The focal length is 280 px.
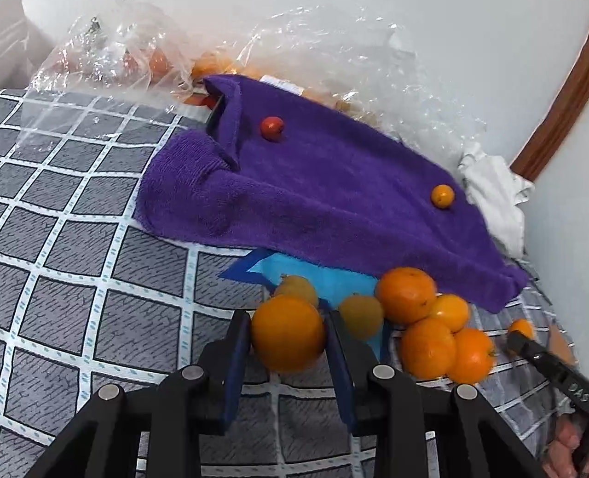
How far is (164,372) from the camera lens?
9.9cm

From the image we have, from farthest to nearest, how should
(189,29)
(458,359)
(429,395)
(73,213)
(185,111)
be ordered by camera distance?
(189,29) > (185,111) > (458,359) > (73,213) > (429,395)

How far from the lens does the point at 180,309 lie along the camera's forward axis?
122mm

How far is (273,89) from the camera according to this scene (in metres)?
0.287

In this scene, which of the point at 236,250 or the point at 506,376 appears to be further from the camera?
the point at 506,376

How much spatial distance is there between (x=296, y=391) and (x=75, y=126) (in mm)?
249

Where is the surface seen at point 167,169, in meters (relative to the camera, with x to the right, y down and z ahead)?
(-0.066, -0.036, 0.133)

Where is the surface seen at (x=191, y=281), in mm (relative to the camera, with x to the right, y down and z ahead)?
(-52, 22, 137)

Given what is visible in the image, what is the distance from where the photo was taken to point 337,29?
32.9 centimetres

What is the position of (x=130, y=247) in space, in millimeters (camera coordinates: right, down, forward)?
(-84, 4, 128)

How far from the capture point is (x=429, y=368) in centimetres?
14.1

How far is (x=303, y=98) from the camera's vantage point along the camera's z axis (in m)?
0.300

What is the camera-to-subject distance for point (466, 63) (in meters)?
0.393

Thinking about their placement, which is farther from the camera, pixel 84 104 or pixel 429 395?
pixel 84 104

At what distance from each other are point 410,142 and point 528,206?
0.471 meters

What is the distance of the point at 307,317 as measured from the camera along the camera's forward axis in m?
0.108

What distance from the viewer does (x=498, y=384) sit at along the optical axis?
0.176 m

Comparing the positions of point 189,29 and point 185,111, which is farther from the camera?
point 189,29

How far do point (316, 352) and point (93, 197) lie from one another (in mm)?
152

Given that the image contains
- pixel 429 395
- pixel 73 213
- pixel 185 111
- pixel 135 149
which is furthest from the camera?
pixel 185 111

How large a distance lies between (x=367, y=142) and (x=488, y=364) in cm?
28.3

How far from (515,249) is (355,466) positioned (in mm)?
413

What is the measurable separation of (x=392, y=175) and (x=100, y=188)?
1.017ft
